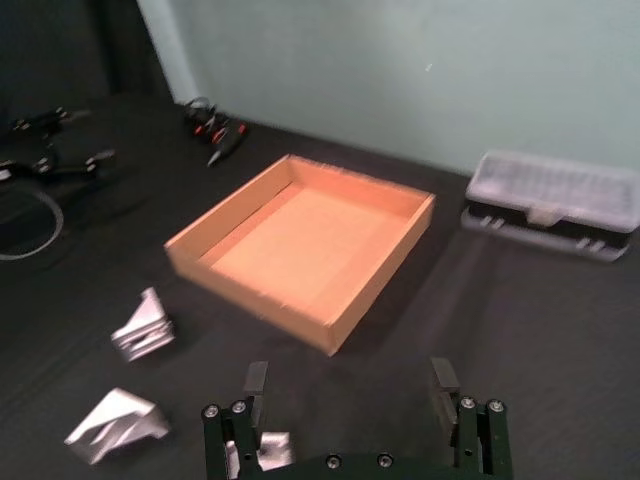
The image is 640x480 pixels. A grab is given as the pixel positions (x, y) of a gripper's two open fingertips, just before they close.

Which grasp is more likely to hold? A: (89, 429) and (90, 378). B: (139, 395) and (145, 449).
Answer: B

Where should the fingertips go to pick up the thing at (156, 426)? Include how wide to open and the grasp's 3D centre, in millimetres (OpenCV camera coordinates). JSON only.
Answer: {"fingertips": [[70, 469], [163, 400]], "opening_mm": 69, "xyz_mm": [-145, 140, 284]}

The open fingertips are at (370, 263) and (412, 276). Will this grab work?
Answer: Yes

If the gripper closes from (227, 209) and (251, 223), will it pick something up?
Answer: Yes

